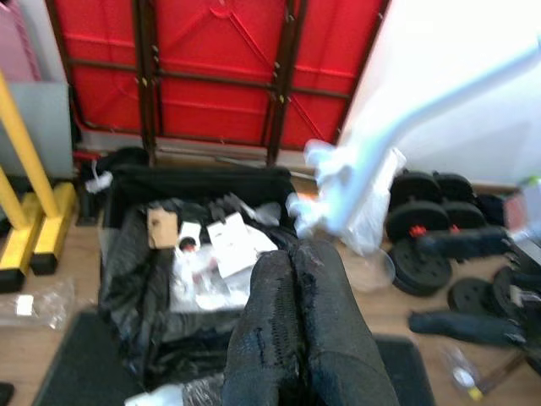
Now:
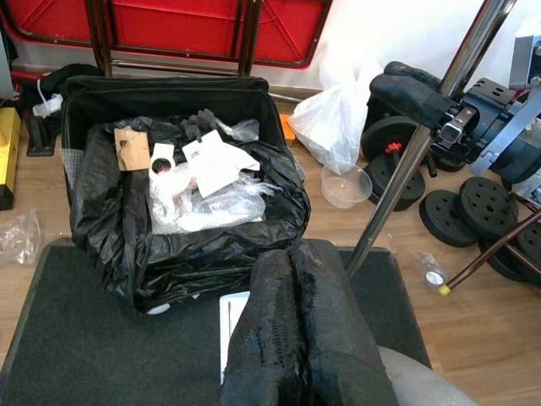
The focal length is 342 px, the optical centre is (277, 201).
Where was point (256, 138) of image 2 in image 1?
[276, 222]
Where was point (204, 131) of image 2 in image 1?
[229, 213]
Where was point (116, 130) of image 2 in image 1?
[150, 211]
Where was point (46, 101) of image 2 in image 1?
[98, 178]
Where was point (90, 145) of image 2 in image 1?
[126, 225]
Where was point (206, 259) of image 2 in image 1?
[219, 339]
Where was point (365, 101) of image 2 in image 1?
[387, 187]
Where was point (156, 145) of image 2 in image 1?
[185, 224]
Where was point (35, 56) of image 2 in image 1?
[95, 140]
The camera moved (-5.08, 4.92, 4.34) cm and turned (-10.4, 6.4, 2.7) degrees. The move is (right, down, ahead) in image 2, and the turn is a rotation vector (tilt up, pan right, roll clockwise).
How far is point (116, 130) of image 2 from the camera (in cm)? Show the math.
In image 1: (150, 211)
Lens distortion: small
Without the rotation = (150, 211) rotated by (10.4, -6.4, -2.7) degrees = (102, 155)
Parallax in y = 155 − 130 = 25 px
Pixels from centre = 155 − 201 = -46 px
Depth = (focal length × move down − pixels from centre × move ahead) ÷ parallax = (342 × 4.92 − (-46) × 4.34) ÷ 25 = (1682.64 − (-199.64)) ÷ 25 = 1882.28 ÷ 25 = 75.3 cm
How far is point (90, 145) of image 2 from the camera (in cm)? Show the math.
In image 1: (126, 225)
Lens distortion: small
Without the rotation = (126, 225) rotated by (10.4, -6.4, -2.7) degrees = (77, 171)
Parallax in y = 171 − 145 = 26 px
Pixels from centre = 171 − 201 = -30 px
Depth = (focal length × move down − pixels from centre × move ahead) ÷ parallax = (342 × 4.92 − (-30) × 4.34) ÷ 26 = (1682.64 − (-130.2)) ÷ 26 = 1812.84 ÷ 26 = 69.7 cm
